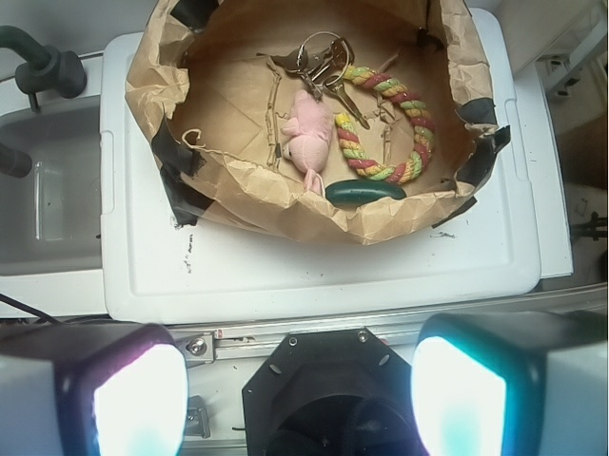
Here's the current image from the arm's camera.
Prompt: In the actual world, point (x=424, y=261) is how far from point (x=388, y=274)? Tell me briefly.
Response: About 3.6 cm.

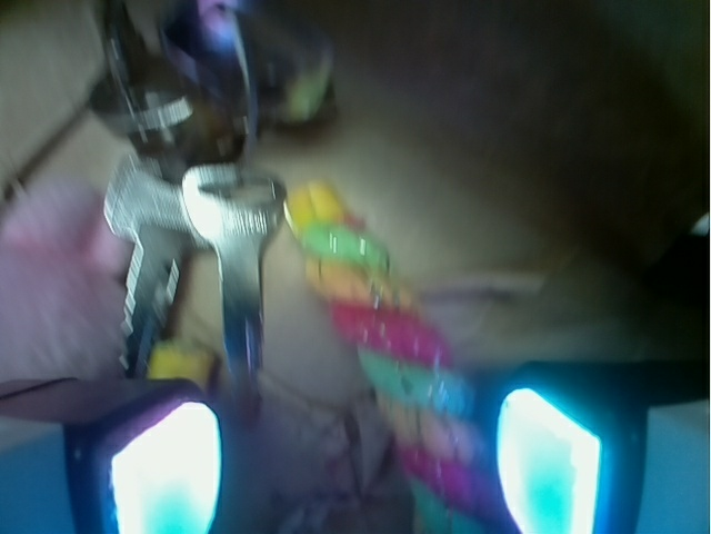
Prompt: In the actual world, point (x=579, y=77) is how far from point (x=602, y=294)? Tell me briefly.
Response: About 5.0 cm.

